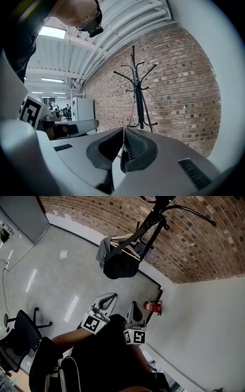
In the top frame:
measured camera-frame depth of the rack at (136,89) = 47.6 centimeters.
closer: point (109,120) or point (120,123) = Point (120,123).
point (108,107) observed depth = 128.7 centimeters.
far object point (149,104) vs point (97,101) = Point (97,101).
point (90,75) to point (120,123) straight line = 242.5 centimeters.
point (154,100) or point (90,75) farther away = Point (90,75).
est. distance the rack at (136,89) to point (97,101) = 148.7 centimeters.
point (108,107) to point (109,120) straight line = 29.8 centimeters.
